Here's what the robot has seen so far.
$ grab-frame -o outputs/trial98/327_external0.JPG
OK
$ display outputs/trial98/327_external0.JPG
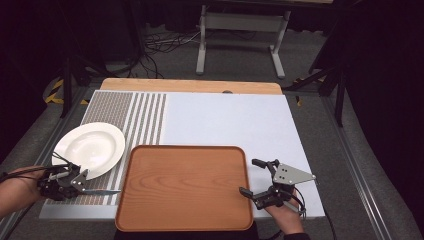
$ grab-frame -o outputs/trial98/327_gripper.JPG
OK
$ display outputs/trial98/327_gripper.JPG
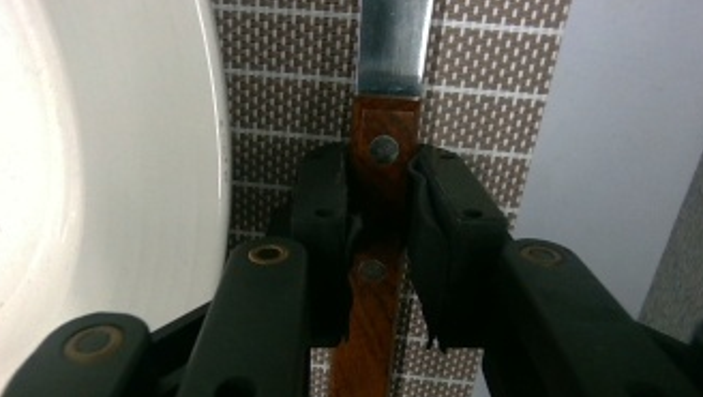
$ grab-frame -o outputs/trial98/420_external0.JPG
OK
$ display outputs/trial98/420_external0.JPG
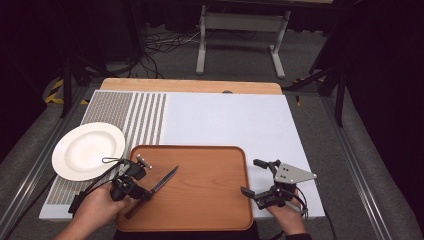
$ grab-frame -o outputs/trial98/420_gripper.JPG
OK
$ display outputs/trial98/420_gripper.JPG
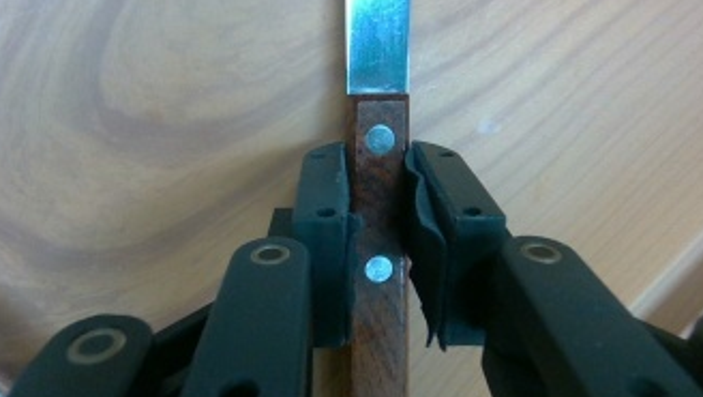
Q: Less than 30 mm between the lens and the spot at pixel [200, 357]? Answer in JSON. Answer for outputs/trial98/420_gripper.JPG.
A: {"value": false}
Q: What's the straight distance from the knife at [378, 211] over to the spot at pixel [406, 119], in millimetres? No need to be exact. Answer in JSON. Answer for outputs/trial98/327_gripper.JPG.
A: {"value_mm": 19}
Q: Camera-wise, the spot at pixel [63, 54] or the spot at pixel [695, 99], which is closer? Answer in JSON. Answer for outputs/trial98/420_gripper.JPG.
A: {"value": "spot at pixel [63, 54]"}
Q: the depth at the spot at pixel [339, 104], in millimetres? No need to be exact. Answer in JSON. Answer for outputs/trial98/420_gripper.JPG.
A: {"value_mm": 101}
